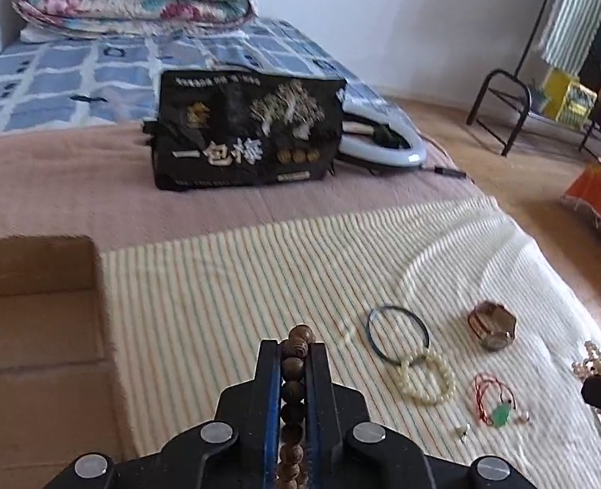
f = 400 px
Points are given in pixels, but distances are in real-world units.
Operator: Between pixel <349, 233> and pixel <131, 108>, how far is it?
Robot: 0.433 metres
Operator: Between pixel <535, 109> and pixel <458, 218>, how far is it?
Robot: 1.799 metres
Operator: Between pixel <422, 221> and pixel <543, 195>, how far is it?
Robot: 1.474 metres
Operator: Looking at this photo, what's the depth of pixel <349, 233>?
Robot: 0.481 metres
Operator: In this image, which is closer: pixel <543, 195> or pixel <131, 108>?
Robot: Pixel <131, 108>
